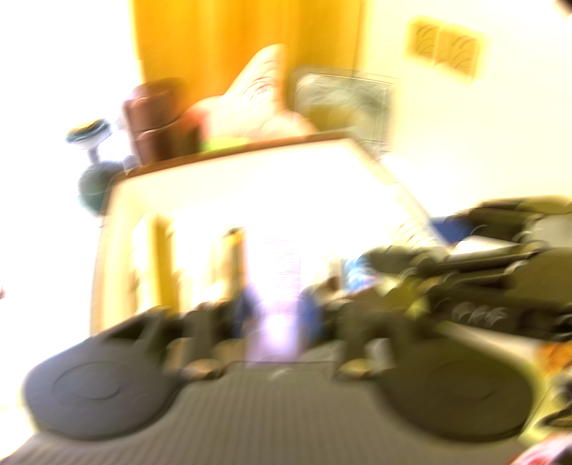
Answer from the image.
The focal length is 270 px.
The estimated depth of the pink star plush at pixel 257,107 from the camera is forty-two centimetres.
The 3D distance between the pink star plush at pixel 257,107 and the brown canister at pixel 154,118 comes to seventeen centimetres.
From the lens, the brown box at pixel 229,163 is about thirty-six centimetres away.
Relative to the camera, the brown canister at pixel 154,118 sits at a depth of thirty-five centimetres.
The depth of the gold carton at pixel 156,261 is twenty-seven centimetres.
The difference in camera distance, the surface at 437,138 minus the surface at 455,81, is nine centimetres.
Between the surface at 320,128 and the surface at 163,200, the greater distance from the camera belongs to the surface at 320,128.
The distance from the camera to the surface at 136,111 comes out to thirty-three centimetres.
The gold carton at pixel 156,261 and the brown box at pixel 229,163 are seventeen centimetres apart.
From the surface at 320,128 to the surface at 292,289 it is forty-seven centimetres.
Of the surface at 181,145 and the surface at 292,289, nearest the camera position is the surface at 292,289.
